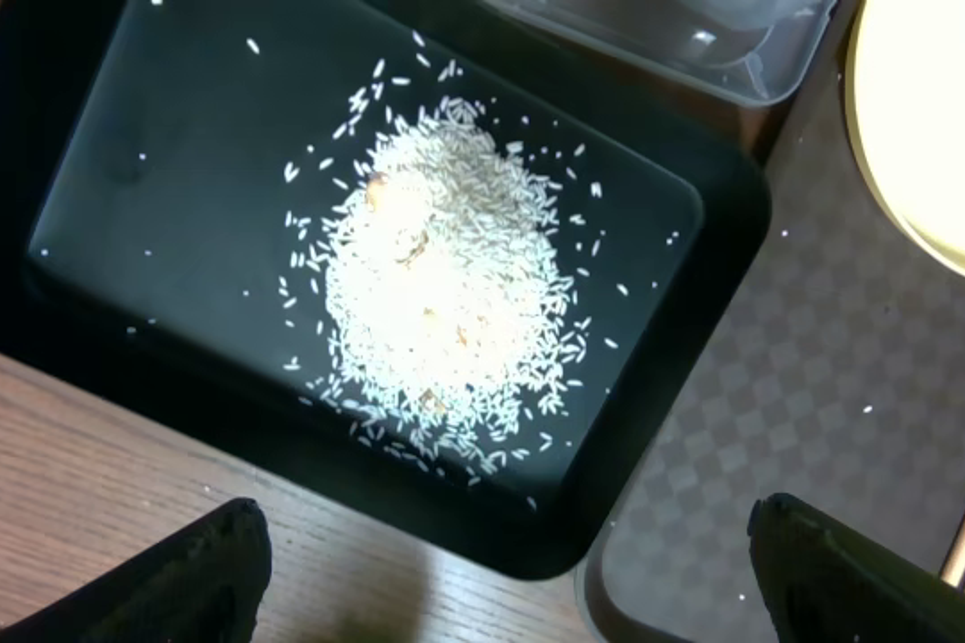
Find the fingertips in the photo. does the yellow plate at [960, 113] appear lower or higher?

Higher.

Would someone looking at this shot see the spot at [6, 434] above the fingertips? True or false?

True.

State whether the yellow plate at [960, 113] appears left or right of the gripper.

Right.

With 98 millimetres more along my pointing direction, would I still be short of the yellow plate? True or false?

True.

